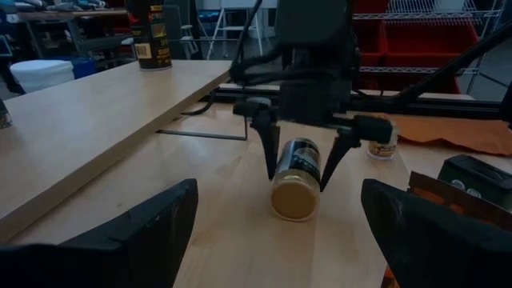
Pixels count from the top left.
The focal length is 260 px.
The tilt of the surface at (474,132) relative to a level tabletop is 2 degrees.
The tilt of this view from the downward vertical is 61 degrees.
